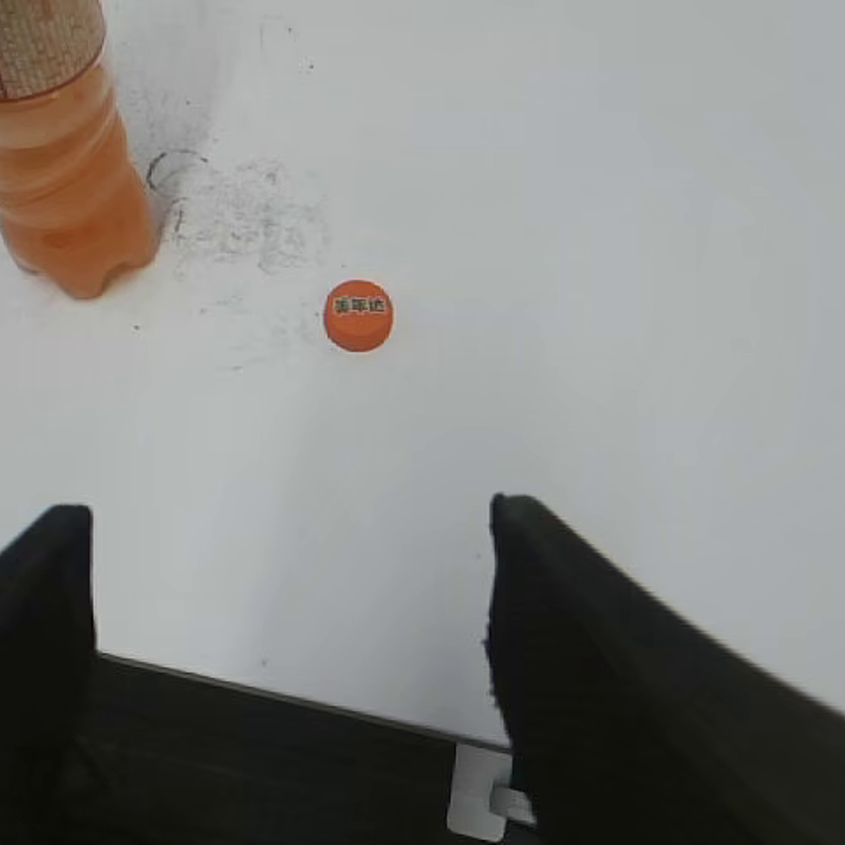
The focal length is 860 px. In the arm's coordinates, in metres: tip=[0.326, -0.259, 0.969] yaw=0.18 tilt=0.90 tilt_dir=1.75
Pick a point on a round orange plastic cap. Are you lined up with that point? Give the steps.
Round orange plastic cap: at (360, 308)
Spot straight below the gripper: (285, 794)
Offset right in the image ≈ 0.031 m
Offset up in the image ≈ 0.158 m
Image right, in the arm's axes = (cos(yaw), sin(yaw)) = (cos(0.18), sin(0.18)) = (0.984, 0.179)
Image up, in the arm's axes = (-sin(yaw), cos(yaw)) = (-0.179, 0.984)
Move = offset right × image right + offset up × image up = 0.031 × (0.984, 0.179) + 0.158 × (-0.179, 0.984) = (0.002, 0.161) m
New position = tip + move = (0.326, -0.259) + (0.002, 0.161) = (0.328, -0.098) m
Length of the move = √(0.002² + 0.161²) = 0.161 m
Lined up (within 0.02 m)? 0.161 ≥ 0.02, so no
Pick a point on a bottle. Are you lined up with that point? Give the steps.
Bottle: at (23, 66)
Spot straight below the gripper: (285, 794)
Offset right in the image ≈ -0.078 m
Offset up in the image ≈ 0.172 m
Image right, in the arm's axes = (cos(yaw), sin(yaw)) = (cos(0.18), sin(0.18)) = (0.984, 0.179)
Image up, in the arm's axes = (-sin(yaw), cos(yaw)) = (-0.179, 0.984)
Move = offset right × image right + offset up × image up = -0.078 × (0.984, 0.179) + 0.172 × (-0.179, 0.984) = (-0.108, 0.155) m
New position = tip + move = (0.326, -0.259) + (-0.108, 0.155) = (0.218, -0.104) m
Length of the move = √((-0.108)² + 0.155²) = 0.189 m
Lined up (within 0.02 m)? 0.189 ≥ 0.02, so no
